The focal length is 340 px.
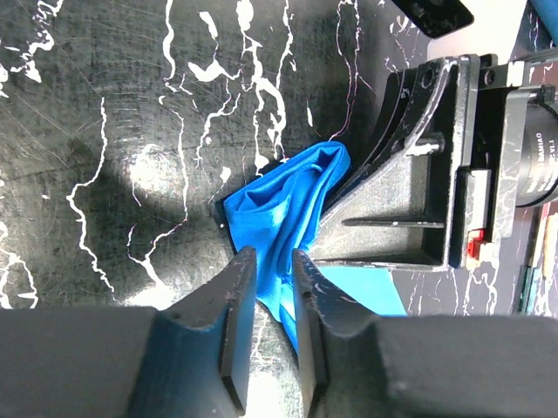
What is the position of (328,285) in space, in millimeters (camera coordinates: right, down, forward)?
(14, 21, 100)

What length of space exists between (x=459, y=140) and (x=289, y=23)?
10.2 cm

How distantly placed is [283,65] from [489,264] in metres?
0.30

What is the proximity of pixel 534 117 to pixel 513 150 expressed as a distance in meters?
0.03

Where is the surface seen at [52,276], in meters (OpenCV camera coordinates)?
(-0.092, 0.026, 0.136)

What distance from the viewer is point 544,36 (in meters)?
0.32

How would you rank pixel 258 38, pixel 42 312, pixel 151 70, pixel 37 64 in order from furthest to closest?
pixel 258 38 → pixel 151 70 → pixel 37 64 → pixel 42 312

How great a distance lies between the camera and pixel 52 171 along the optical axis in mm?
129

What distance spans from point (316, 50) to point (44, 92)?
13.0 centimetres

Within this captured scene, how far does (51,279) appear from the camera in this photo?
13.5cm

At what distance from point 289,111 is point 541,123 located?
12.4cm

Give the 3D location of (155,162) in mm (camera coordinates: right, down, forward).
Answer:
(-55, -22, 150)

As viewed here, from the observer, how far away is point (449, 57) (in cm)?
14.3

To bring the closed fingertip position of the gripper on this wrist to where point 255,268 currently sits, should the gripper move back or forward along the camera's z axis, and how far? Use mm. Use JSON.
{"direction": "back", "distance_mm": 19}

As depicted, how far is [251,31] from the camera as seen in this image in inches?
6.41

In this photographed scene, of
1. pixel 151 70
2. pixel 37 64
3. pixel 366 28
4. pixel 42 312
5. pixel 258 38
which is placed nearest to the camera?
pixel 42 312

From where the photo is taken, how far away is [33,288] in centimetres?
13.3

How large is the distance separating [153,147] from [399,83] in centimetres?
13.1

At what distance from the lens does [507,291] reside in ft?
1.24

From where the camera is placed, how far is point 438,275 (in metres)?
0.29

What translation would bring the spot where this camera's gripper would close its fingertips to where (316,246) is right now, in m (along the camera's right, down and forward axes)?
(0.020, -0.002, 0.023)

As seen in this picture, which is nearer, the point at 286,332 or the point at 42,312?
the point at 42,312

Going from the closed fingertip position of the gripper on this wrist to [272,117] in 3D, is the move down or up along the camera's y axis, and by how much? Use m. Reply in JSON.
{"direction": "up", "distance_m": 0.069}

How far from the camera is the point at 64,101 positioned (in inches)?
5.02

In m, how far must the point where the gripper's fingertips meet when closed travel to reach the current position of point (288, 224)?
0.02

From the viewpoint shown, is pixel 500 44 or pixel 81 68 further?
pixel 500 44

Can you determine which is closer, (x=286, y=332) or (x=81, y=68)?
(x=81, y=68)
